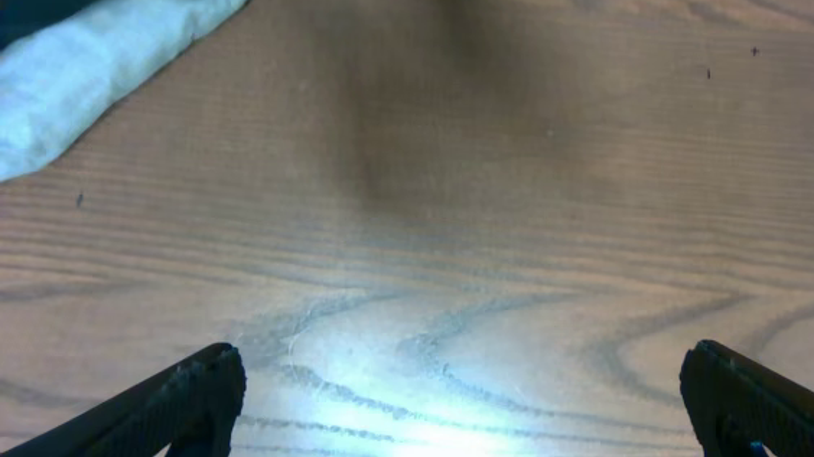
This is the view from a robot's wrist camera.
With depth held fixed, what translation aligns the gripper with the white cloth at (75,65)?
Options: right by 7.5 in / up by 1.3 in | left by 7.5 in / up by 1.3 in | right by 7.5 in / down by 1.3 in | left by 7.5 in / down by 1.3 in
left by 7.5 in / up by 1.3 in
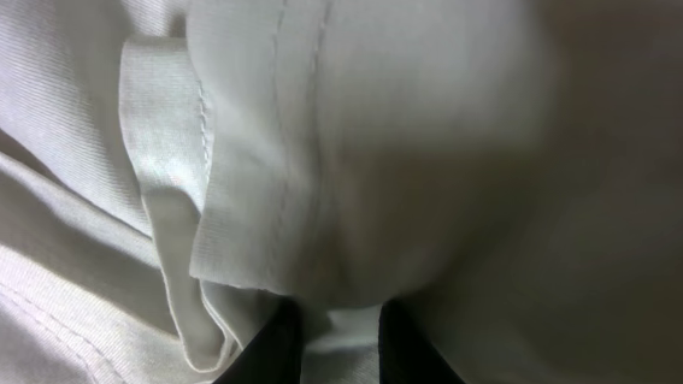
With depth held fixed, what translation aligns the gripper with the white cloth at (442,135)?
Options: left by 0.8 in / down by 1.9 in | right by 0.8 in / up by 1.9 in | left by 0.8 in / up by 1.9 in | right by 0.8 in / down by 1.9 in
right by 0.8 in / up by 1.9 in
